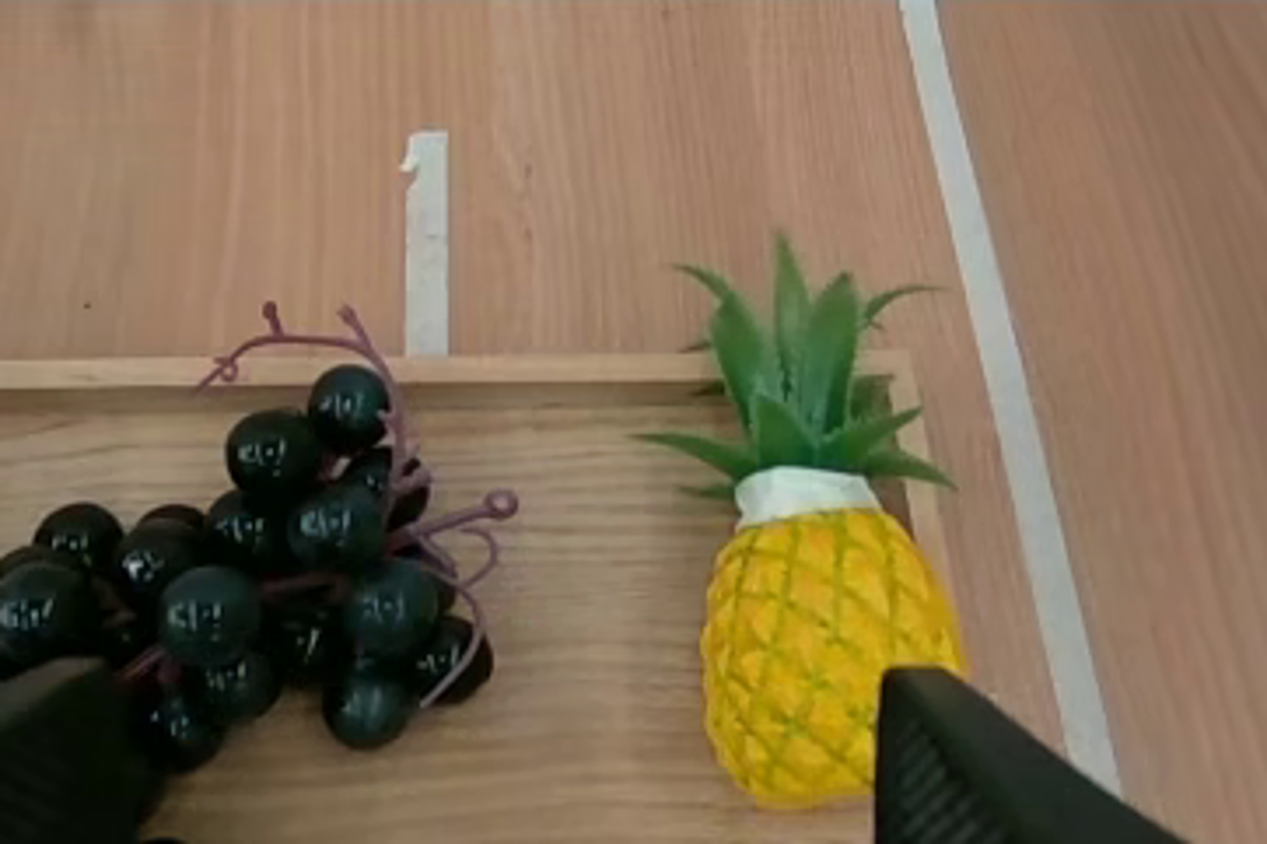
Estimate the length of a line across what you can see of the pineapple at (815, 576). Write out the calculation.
Physical size ~ 10.5 cm
Opposite edges: (770, 326), (855, 791)
Size in the image = sqrt((855 - 770)**2 + (791 - 326)**2) = 473 px
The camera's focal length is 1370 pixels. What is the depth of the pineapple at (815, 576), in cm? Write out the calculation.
Depth = focal length * physical size / size in the image = 1370 * 10.5 / 473 = 30.4 cm
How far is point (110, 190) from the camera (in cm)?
39.6
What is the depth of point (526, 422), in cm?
35.9
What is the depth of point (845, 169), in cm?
42.0
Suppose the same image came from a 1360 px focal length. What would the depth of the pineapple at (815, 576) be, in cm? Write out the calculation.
Depth = focal length * physical size / size in the image = 1360 * 10.5 / 473 = 30.2 cm
